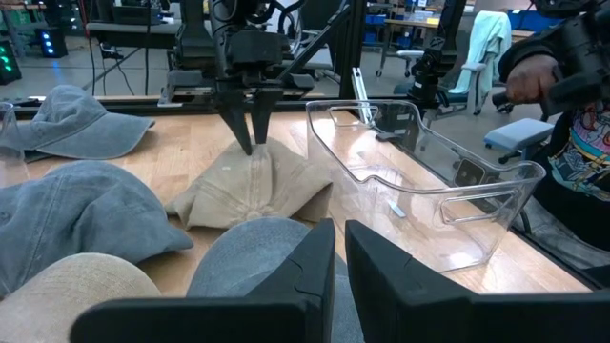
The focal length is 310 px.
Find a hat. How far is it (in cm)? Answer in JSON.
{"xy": [250, 186], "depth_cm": 35.1}
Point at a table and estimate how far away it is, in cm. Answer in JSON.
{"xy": [515, 270], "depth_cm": 32.7}
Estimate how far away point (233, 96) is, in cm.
35.9
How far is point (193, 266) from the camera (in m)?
0.304
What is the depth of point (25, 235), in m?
0.239
